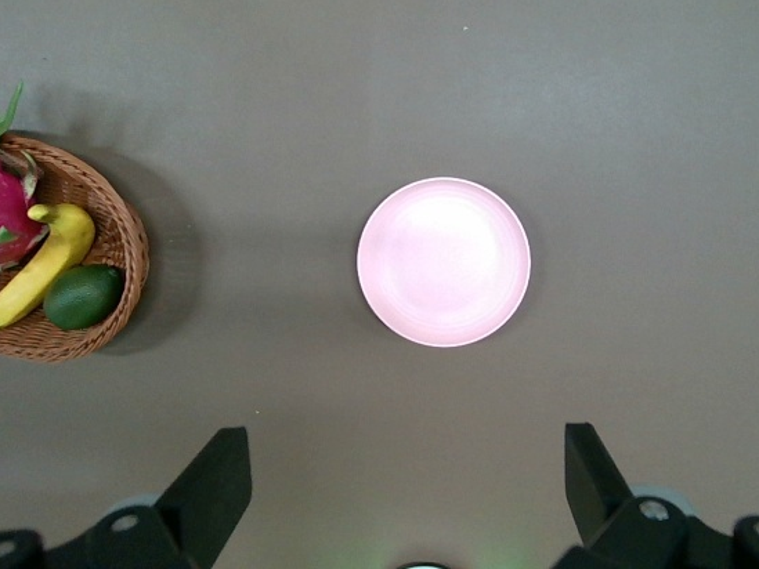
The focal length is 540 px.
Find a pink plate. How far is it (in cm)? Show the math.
Position in the image: (444, 258)
Edges: (358, 263), (530, 263)
Size in pixels = 530 - 358 = 172 px
True size ≈ 19.7 cm
Depth = focal length * true size / size in pixels = 540 * 19.7 / 172 = 61.8 cm
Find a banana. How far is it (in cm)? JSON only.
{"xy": [72, 229], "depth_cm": 57.7}
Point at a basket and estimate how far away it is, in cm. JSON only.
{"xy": [69, 181], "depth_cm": 60.2}
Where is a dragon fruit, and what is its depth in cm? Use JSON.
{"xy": [20, 234], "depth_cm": 56.6}
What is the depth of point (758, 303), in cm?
63.0
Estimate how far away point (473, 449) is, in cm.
67.1
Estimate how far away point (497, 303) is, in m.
0.626
